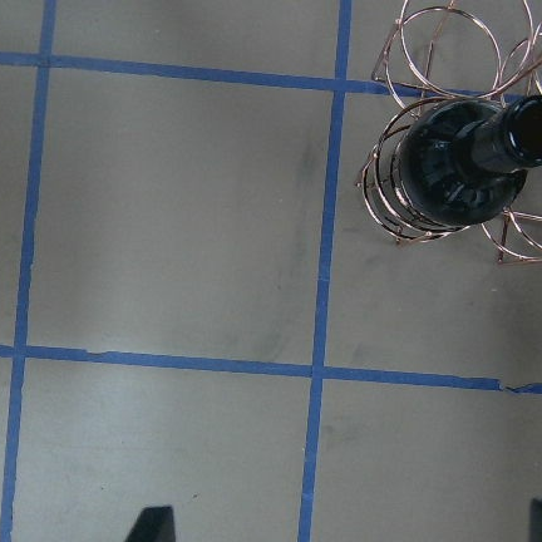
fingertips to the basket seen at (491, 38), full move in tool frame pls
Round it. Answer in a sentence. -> To land the fingertips on the basket seen at (491, 38), translate the gripper 5 in right, 9 in up and 13 in forward.
